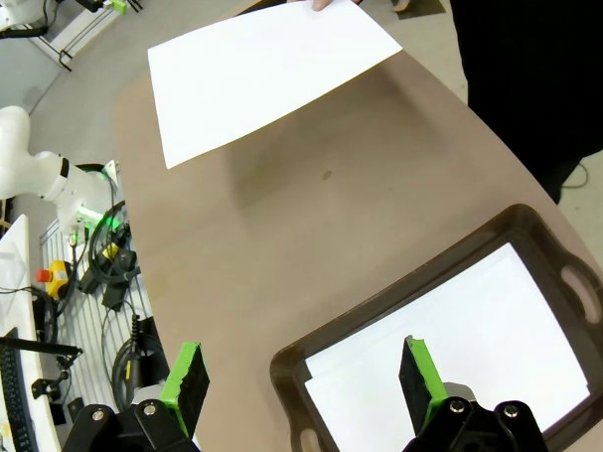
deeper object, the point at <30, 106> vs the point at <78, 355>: point at <30, 106>
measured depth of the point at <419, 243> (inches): 17.4
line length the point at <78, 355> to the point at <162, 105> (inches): 28.8
